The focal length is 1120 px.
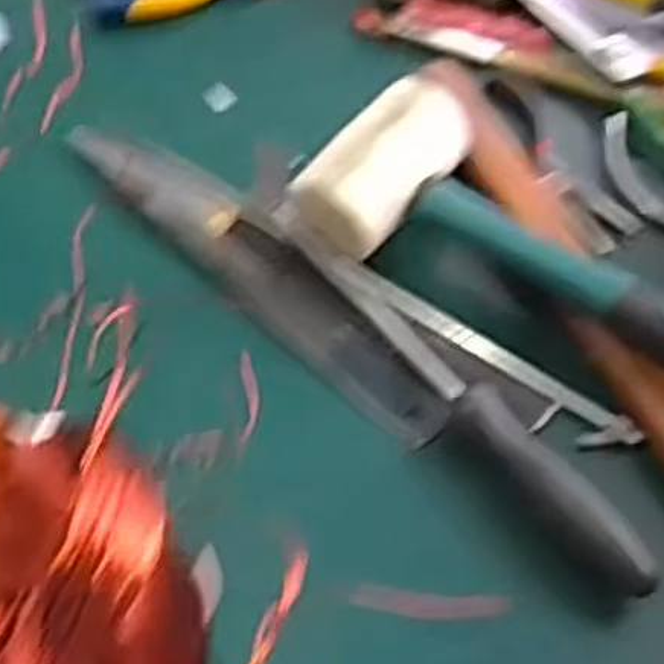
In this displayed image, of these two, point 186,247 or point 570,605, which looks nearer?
point 570,605

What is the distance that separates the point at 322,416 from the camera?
460mm

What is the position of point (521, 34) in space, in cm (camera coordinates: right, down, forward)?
(9.6, -15.0, 59.6)

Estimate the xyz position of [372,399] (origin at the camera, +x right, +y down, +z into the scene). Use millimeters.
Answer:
(17, 28, 462)

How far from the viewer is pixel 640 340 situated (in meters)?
0.454

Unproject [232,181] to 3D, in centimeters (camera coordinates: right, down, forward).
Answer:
(-4.8, -7.1, 54.2)

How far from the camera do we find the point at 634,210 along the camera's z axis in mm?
533

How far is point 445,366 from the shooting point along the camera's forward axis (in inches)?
18.33

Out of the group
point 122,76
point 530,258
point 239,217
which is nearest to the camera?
point 530,258

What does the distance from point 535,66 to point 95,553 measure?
0.420 meters

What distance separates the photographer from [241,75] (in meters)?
0.601

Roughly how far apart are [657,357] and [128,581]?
276 millimetres

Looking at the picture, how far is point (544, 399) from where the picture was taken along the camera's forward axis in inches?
18.26

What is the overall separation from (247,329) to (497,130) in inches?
6.20

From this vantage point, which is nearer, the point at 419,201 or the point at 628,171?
the point at 419,201

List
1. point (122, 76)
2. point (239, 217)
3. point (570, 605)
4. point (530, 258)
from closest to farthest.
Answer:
point (570, 605), point (530, 258), point (239, 217), point (122, 76)

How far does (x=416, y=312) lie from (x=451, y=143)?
0.256 ft

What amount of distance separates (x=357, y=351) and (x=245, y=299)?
56 mm

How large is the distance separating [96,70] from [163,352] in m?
0.193

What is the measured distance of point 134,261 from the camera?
19.69 inches

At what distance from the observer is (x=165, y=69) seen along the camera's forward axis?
1.967 feet

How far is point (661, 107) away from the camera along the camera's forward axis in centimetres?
56.0

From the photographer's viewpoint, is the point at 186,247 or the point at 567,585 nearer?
the point at 567,585
